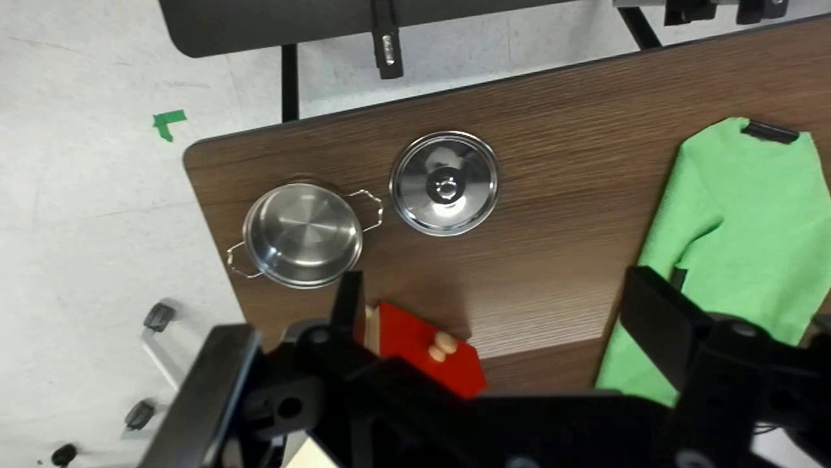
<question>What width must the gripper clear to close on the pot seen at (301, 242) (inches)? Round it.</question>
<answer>4 inches</answer>
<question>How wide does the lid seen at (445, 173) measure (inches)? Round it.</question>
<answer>4 inches</answer>
